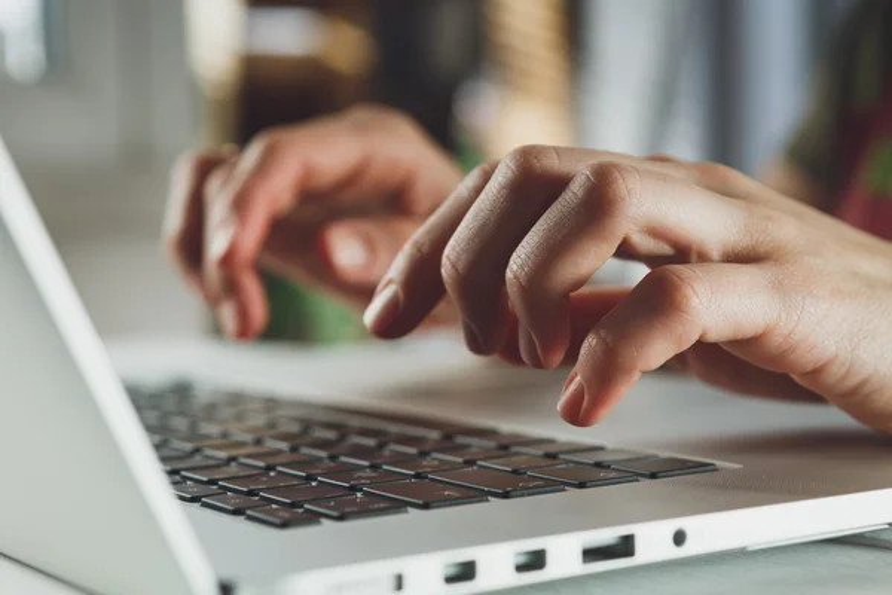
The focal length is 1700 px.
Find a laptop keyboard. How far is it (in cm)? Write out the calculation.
Position in the image: (360, 460)
Endpoints: (155, 446), (712, 469)
Size in the image = sqrt((712 - 155)**2 + (469 - 446)**2) = 557 px
True size ~ 14.0 cm
Distance = focal length * true size / size in the image = 1700 * 14.0 / 557 = 42.7 cm
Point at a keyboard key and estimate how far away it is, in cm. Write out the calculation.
Position in the image: (498, 482)
Endpoints: (431, 475), (562, 488)
Size in the image = sqrt((562 - 431)**2 + (488 - 475)**2) = 132 px
True size ~ 3.1 cm
Distance = focal length * true size / size in the image = 1700 * 3.1 / 132 = 39.9 cm
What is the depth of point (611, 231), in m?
0.424
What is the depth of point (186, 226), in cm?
64.0
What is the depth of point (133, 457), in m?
0.340
